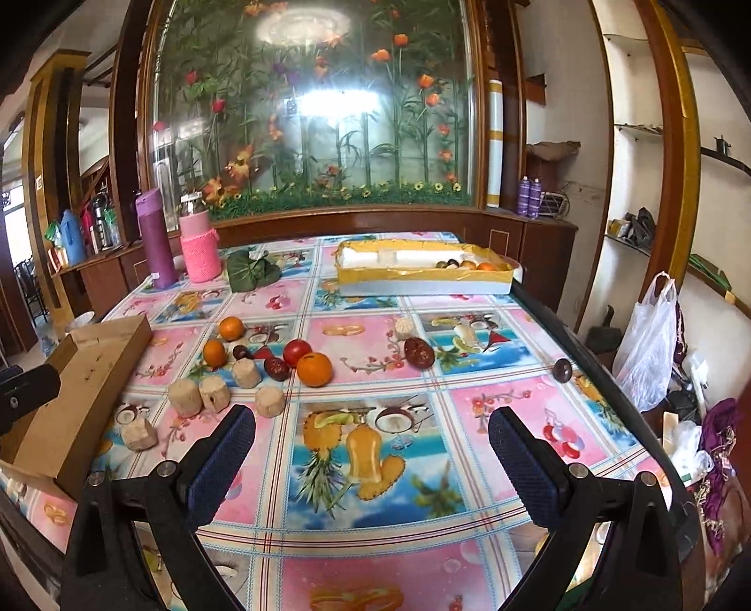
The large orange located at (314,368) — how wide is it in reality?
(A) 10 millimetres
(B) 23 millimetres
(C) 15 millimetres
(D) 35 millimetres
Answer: (D) 35 millimetres
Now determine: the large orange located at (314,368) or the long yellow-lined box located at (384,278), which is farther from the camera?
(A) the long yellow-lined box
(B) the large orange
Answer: (A) the long yellow-lined box
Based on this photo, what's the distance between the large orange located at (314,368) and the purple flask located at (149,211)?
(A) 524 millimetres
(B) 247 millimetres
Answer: (A) 524 millimetres
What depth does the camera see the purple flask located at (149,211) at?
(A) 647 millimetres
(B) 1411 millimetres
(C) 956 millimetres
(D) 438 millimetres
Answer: (D) 438 millimetres
